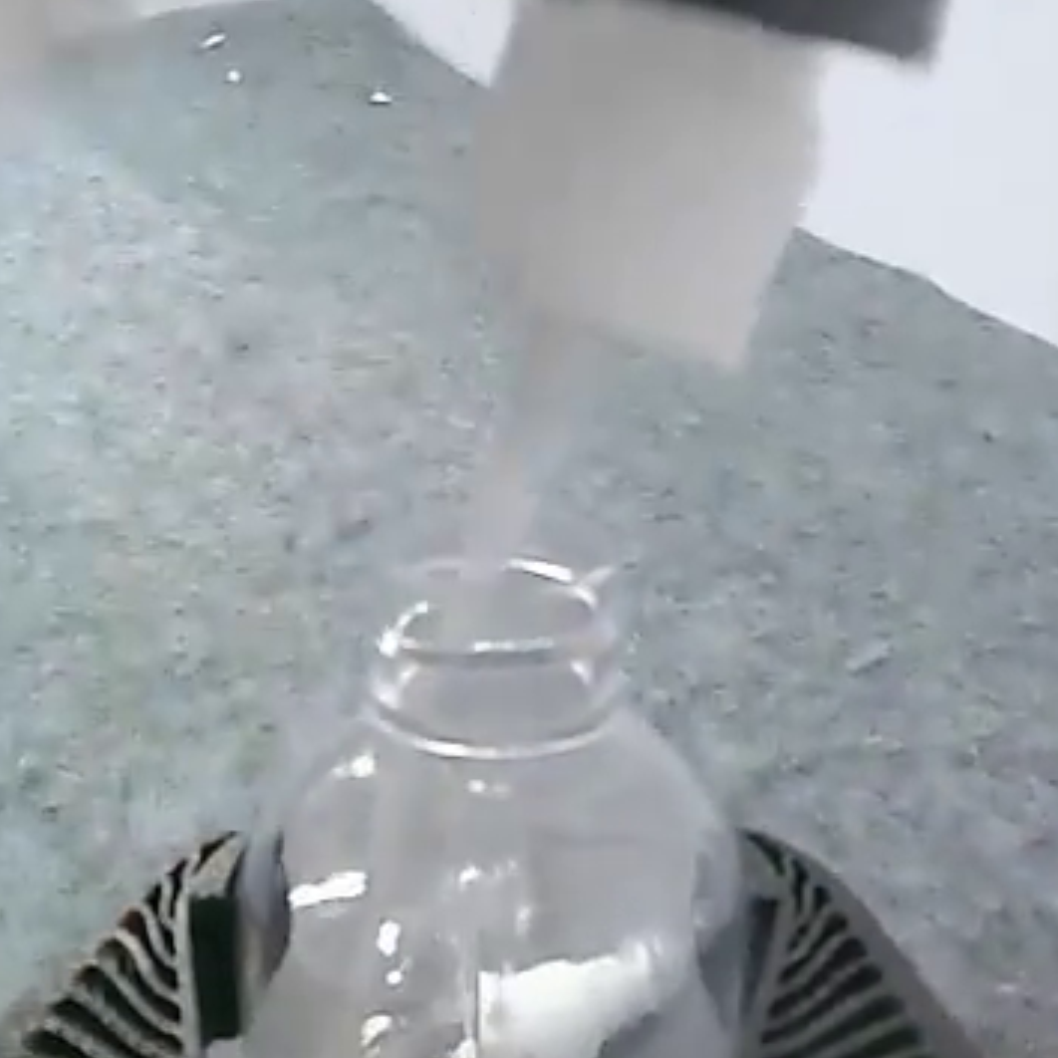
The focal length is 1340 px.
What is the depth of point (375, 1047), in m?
0.11
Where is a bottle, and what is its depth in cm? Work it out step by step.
Location: (494, 916)
Endpoints: (243, 930), (745, 930)
Size in pixels = 745 - 243 = 502 px
Real size ~ 4.2 cm
Depth = focal length * real size / size in pixels = 1340 * 4.2 / 502 = 11.2 cm
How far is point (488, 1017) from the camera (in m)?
0.11
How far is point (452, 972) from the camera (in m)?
0.11
